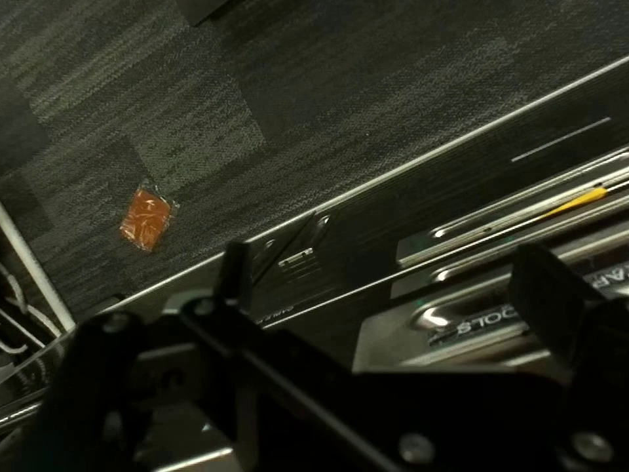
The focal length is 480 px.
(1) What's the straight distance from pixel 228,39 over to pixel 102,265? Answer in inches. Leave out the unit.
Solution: 27.1
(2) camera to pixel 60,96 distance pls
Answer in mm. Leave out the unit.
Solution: 1196
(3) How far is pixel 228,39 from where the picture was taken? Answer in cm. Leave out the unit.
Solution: 107.1
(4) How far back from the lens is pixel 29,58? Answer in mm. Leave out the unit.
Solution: 1189
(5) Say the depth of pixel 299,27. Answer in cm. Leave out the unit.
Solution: 103.3
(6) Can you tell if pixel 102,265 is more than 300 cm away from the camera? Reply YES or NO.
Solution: NO
